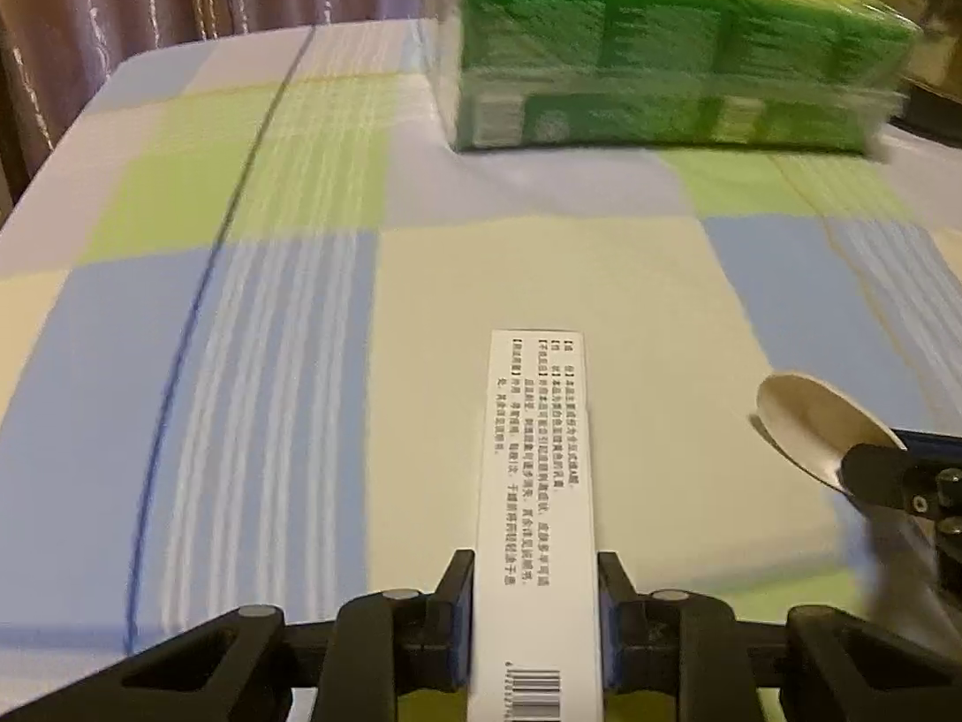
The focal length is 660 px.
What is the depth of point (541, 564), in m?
0.132
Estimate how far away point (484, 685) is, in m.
0.116
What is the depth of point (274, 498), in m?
0.191
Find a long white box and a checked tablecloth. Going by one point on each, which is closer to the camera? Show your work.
Long white box: pixel (539, 481), depth ≈ 14.5 cm
Checked tablecloth: pixel (199, 392), depth ≈ 21.2 cm
Depths: 14.5 < 21.2
Answer: long white box
